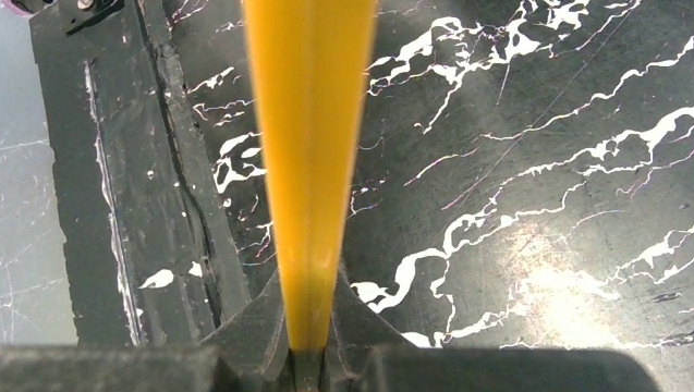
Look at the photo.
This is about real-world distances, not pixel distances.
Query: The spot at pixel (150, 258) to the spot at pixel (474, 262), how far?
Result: 24.2 centimetres
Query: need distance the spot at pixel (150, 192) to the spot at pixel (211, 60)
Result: 12.3 centimetres
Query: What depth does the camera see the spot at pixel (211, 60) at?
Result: 39.7 centimetres
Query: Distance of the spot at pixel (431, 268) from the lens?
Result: 30.4 centimetres
